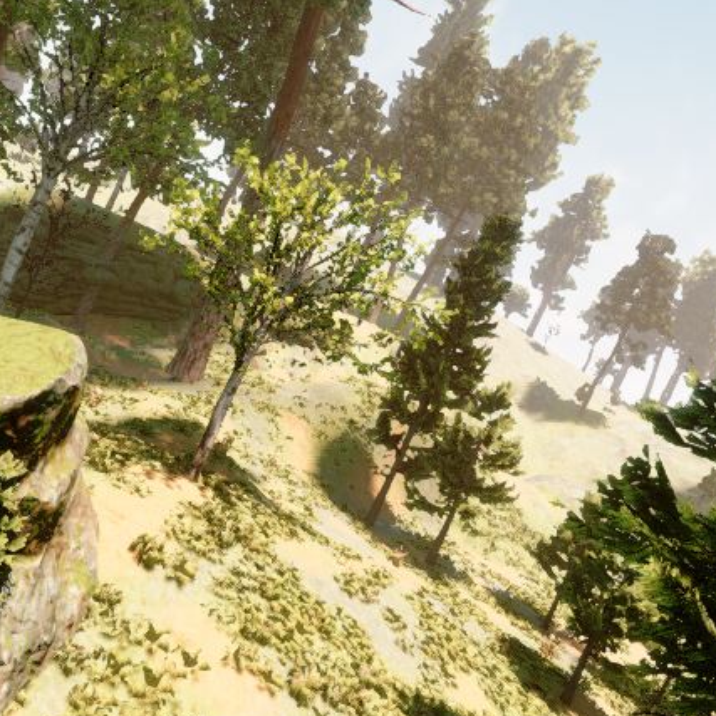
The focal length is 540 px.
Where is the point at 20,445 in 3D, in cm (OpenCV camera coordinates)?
(-457, 117, 689)

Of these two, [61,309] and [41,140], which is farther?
[61,309]

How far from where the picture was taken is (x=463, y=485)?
2537 centimetres

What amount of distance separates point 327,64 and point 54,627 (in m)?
50.3

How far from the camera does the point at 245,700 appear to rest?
9.71 metres

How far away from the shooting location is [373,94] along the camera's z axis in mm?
53032

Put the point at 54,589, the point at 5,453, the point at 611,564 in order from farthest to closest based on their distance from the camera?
the point at 611,564 > the point at 54,589 > the point at 5,453

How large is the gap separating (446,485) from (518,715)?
9.95 metres

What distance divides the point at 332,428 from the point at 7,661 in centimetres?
2309

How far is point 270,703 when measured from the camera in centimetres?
998

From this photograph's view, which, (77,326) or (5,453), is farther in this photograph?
(77,326)

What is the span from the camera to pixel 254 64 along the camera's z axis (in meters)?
31.4

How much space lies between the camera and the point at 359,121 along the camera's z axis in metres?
51.3

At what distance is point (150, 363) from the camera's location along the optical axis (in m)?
32.8

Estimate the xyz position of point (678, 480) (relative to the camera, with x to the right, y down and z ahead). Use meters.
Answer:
(33.32, 12.71, 60.82)

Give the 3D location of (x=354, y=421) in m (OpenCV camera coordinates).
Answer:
(-0.34, 3.60, 31.15)

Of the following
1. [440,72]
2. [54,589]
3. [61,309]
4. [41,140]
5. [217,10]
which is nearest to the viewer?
[54,589]

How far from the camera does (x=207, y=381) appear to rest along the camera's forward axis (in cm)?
2777

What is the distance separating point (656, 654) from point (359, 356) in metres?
38.2

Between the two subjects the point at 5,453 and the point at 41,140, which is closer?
the point at 5,453

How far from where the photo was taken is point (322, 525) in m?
21.0

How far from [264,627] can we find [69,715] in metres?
4.04

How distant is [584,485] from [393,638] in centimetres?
3630
